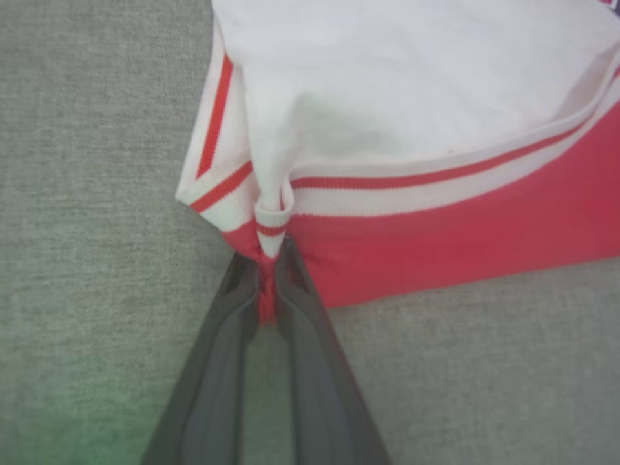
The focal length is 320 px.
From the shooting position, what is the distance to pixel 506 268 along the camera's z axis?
11.2 cm

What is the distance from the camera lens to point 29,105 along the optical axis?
0.086 metres

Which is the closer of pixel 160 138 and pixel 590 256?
pixel 160 138

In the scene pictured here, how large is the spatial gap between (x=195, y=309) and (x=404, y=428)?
0.073 m

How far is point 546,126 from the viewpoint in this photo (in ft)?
0.375

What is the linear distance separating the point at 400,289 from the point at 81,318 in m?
0.093

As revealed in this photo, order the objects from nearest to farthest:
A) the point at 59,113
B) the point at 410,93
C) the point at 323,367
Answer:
the point at 323,367, the point at 59,113, the point at 410,93

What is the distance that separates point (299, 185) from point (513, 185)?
74 mm

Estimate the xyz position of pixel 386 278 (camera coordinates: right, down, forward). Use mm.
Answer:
(23, 14, 100)

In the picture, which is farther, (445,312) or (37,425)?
(445,312)

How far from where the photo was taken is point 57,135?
0.086 metres

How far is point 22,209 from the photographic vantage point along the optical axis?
0.267 feet

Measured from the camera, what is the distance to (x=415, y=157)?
10.2cm

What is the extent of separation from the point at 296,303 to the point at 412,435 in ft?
0.207

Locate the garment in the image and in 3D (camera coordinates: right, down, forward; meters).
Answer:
[449, 233], at (0.044, 0.000, 0.106)

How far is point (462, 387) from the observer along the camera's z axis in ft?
0.348

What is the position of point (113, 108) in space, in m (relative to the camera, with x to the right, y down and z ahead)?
(-0.061, -0.039, 0.091)

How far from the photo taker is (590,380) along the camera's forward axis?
0.386 ft
